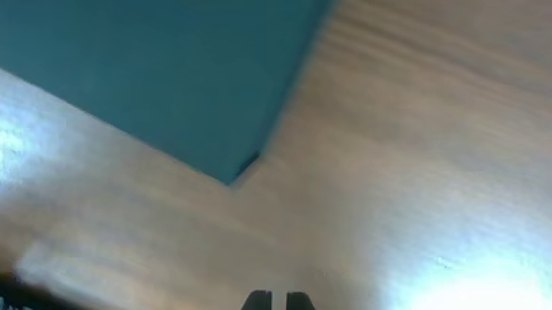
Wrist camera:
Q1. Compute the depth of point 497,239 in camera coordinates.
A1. Maybe 0.346 meters.

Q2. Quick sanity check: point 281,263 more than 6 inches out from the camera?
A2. yep

